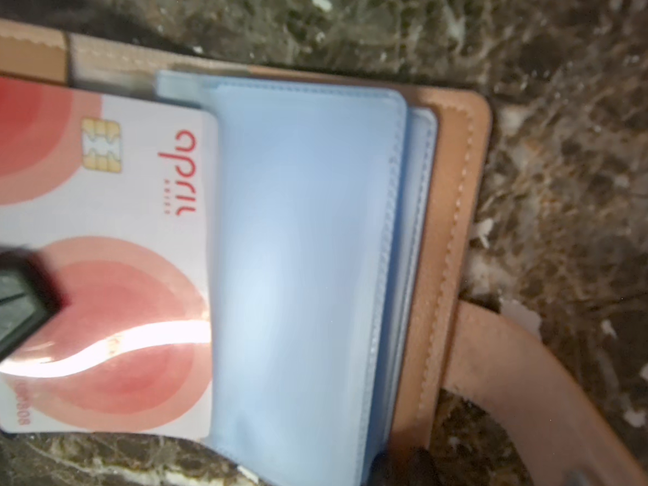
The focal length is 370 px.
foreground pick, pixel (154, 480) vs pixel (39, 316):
pixel (39, 316)
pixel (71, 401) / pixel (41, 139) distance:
61 millimeters
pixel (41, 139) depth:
100 millimeters
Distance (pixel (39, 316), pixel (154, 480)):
71 millimeters
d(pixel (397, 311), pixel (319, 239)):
22 millimeters
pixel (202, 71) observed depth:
101 millimeters
